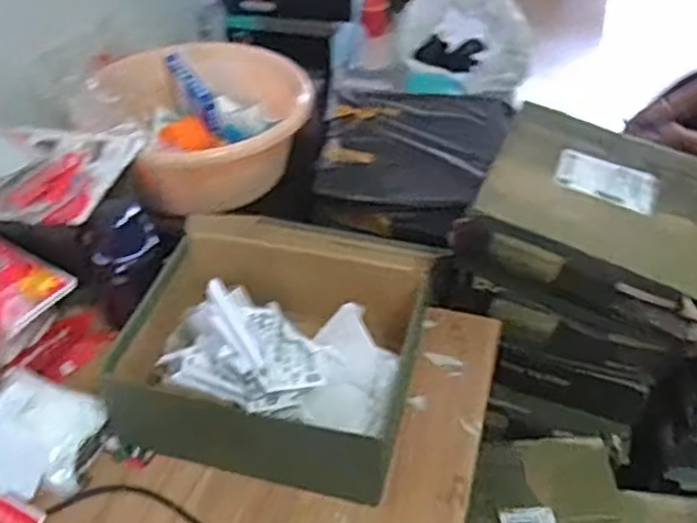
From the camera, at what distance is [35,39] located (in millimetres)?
1349

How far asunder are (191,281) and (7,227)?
273 millimetres

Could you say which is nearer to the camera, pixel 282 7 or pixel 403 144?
pixel 403 144

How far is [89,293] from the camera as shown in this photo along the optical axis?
1012mm

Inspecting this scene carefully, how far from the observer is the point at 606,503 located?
1.108 meters

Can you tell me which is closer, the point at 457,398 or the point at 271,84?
the point at 457,398

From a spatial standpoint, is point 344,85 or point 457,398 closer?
point 457,398

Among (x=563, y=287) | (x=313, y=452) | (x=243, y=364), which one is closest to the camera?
(x=243, y=364)

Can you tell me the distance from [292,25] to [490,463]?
137.6 centimetres

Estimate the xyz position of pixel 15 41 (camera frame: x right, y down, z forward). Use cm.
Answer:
(-58.9, -39.0, 130.6)

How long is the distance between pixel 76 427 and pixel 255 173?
0.613 metres

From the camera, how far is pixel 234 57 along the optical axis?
1.398m

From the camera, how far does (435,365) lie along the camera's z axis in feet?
3.146

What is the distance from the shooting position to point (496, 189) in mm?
1027

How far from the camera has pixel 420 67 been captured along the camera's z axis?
82.53 inches

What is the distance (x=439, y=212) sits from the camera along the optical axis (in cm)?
144.6

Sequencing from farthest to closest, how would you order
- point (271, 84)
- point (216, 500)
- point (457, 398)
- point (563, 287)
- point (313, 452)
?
1. point (271, 84)
2. point (313, 452)
3. point (563, 287)
4. point (457, 398)
5. point (216, 500)

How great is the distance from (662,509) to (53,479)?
35.94 inches

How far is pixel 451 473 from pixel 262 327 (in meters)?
0.279

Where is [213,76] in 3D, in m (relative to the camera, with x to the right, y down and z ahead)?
(-0.254, -0.346, 1.397)

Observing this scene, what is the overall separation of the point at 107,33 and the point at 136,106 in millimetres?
220

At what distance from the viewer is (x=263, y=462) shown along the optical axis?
1117 mm

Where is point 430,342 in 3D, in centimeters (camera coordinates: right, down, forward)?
(11.2, 11.0, 101.4)
